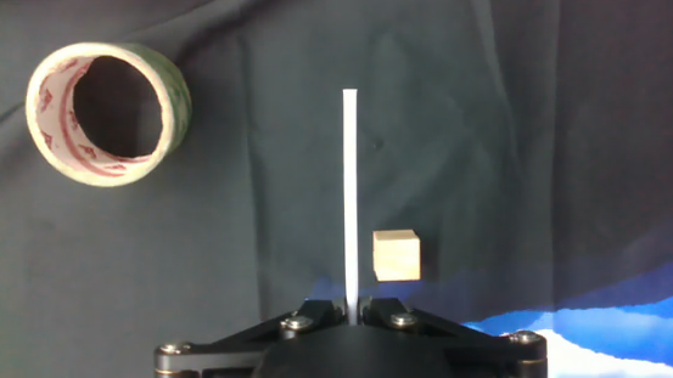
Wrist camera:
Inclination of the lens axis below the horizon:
82°
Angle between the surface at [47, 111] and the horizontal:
86°
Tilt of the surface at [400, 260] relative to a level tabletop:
4°
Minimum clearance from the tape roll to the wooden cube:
5.7 in
